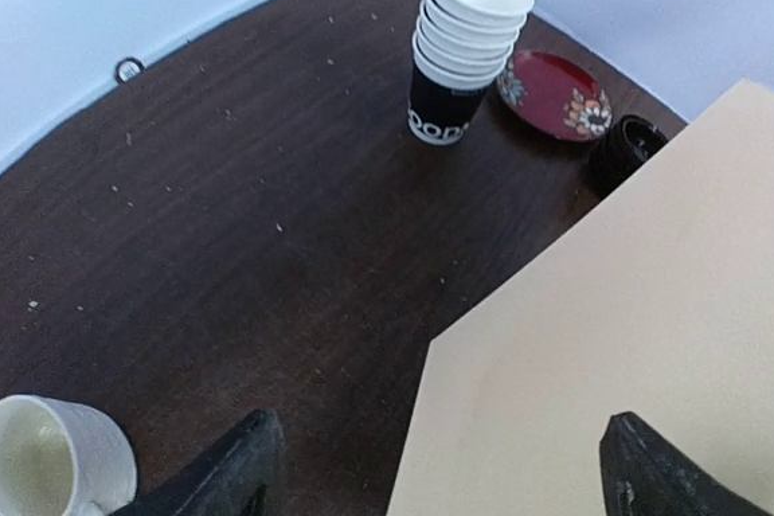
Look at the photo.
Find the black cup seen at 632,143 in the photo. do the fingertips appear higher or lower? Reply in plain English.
In the photo, the fingertips appear lower than the black cup seen at 632,143.
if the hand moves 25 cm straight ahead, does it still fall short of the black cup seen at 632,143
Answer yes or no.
yes
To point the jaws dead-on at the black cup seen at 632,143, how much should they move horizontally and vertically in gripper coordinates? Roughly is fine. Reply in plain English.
The alignment correction needed for the black cup seen at 632,143 in the gripper's own frame is 20 cm right and 4 cm down.
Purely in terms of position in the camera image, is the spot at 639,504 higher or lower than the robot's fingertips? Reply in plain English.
The spot at 639,504 is lower in the camera image.
